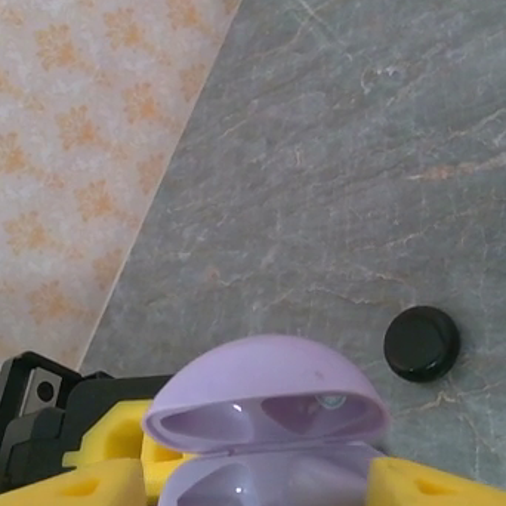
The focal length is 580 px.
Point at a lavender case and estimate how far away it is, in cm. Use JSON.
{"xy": [267, 400], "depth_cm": 10.3}
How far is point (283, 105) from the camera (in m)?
0.59
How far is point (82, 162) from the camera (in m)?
0.73
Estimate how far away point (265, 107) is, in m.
0.61
